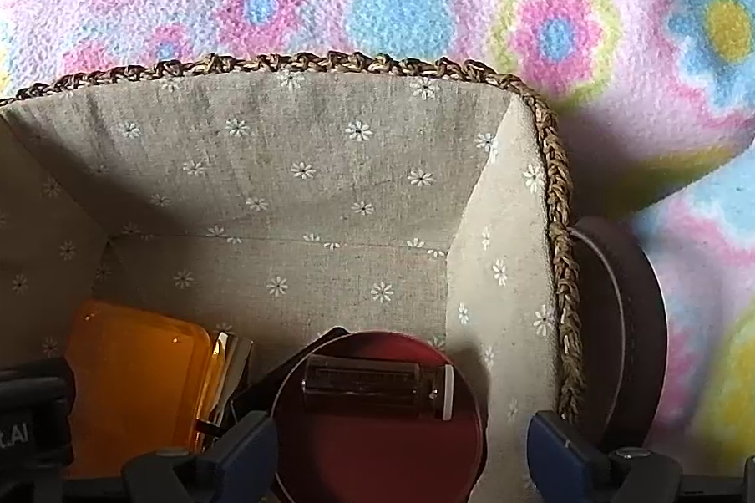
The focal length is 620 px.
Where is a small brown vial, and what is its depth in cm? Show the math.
Position in the image: (373, 383)
Edge pixels: (301, 382), (453, 394)
Size in the image = √((453 − 301)² + (394 − 382)²) = 152 px
Actual size ≈ 5.2 cm
Depth = focal length × actual size ÷ size in the image = 620 × 5.2 ÷ 152 = 21.2 cm
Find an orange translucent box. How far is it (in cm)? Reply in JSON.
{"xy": [138, 388], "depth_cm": 22.7}
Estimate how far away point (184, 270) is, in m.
0.271
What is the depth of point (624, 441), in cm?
14.1
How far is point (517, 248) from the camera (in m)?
0.191
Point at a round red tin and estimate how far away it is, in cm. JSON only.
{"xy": [380, 471], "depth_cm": 20.6}
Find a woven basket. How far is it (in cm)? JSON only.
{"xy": [255, 66], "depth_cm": 20.2}
